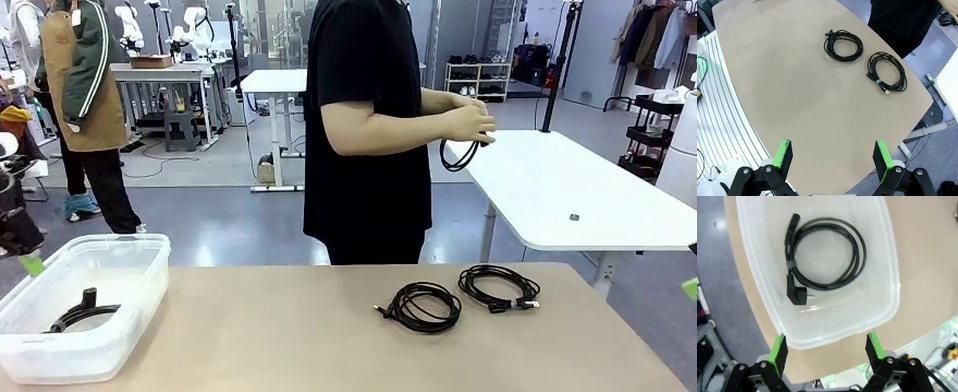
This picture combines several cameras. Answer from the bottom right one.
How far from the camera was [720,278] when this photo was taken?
1.02 m

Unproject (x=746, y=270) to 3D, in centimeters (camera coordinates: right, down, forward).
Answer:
(-17.5, -5.6, 28.2)

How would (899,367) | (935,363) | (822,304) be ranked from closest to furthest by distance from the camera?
(899,367)
(822,304)
(935,363)

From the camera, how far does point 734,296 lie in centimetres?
108.7

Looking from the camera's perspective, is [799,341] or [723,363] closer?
[799,341]

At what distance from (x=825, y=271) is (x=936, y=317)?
451 millimetres

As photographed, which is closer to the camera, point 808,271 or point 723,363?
point 808,271

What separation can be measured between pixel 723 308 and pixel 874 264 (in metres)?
1.31

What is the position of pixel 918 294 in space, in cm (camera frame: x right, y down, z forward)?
(27.7, -0.8, 38.9)

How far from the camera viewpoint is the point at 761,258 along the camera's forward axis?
26.5 cm

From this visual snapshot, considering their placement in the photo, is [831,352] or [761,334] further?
[761,334]

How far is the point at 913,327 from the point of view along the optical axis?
1.387ft

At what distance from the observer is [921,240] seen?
0.34 m

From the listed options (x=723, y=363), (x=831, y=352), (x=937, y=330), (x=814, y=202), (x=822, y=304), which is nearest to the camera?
(x=814, y=202)

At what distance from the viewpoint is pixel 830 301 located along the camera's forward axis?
0.33m

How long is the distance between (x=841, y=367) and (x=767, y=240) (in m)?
0.40

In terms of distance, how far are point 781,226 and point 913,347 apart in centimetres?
80.4

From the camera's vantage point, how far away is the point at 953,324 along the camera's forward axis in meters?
0.69

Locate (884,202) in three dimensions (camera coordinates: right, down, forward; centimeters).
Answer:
(8.9, -14.6, 18.6)

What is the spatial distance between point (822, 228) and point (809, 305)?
0.16 metres

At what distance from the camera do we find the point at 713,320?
1.09 metres

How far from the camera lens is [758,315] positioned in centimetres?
31.4

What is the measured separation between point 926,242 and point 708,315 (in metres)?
1.62
